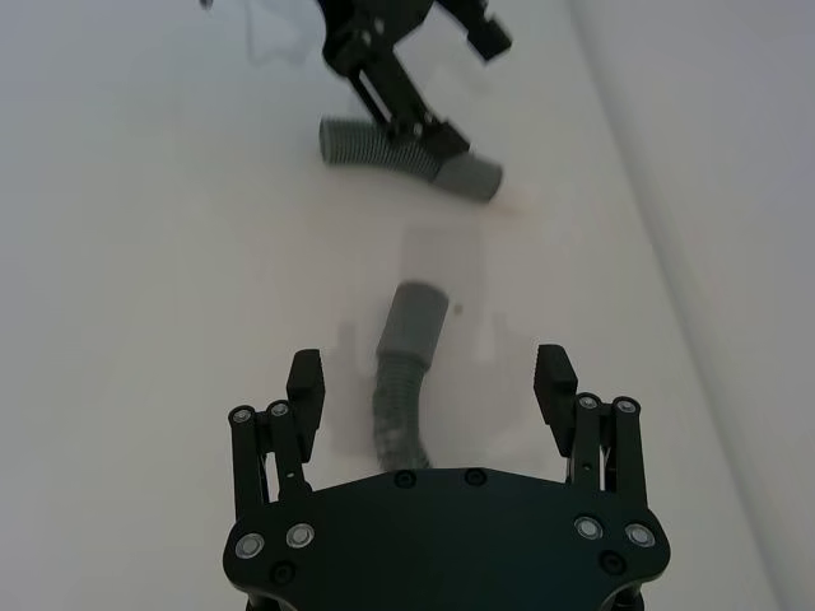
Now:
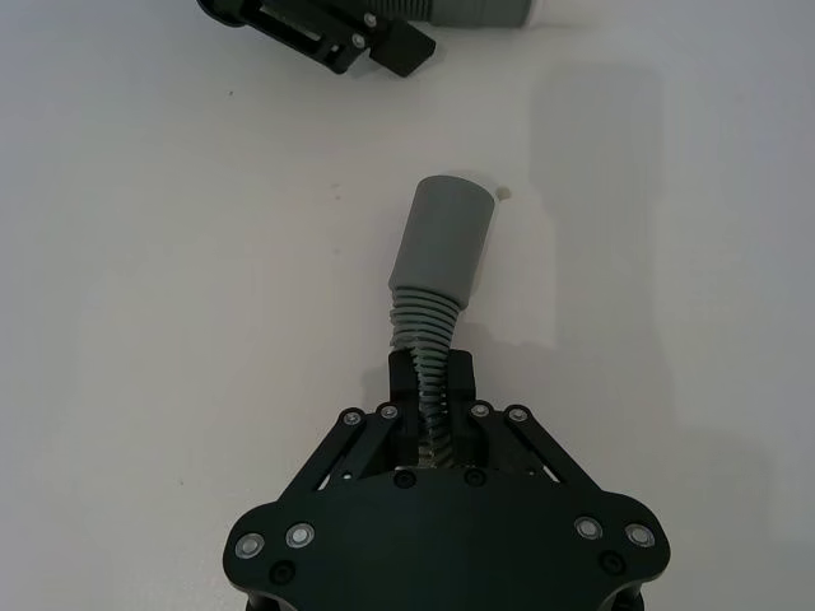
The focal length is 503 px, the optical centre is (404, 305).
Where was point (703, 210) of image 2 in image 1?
[579, 350]
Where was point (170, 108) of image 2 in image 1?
[226, 184]
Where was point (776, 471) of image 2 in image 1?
hidden
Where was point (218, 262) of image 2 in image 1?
[245, 309]
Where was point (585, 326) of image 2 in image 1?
[501, 411]
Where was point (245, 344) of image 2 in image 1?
[256, 376]
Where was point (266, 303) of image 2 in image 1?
[279, 348]
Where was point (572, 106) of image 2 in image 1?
[508, 263]
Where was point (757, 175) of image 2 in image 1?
[611, 335]
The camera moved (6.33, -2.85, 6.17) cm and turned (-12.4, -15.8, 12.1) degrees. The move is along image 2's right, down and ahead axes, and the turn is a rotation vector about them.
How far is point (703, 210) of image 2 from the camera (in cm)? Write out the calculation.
In image 1: (579, 350)
Lens distortion: small
Without the rotation = (579, 350) rotated by (12.4, 15.8, -12.1) degrees = (754, 178)
Shift in x = 754 - 703 = 51 px
Pixels from centre = 754 - 404 = 350 px
Depth = (focal length * move right - pixels from centre * move ahead) / shift = (503 * 6.33 - 350 * 6.17) / 51 = (3183.99 - 2159.5) / 51 = 1024.49 / 51 = 20.1 cm
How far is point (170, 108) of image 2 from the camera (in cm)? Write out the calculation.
In image 1: (226, 184)
Lens distortion: small
Without the rotation = (226, 184) rotated by (12.4, 15.8, -12.1) degrees = (332, 100)
Shift in x = 332 - 170 = 162 px
Pixels from centre = 332 - 404 = -72 px
Depth = (focal length * move right - pixels from centre * move ahead) / shift = (503 * 6.33 - (-72) * 6.17) / 162 = (3183.99 - (-444.24)) / 162 = 3628.23 / 162 = 22.4 cm
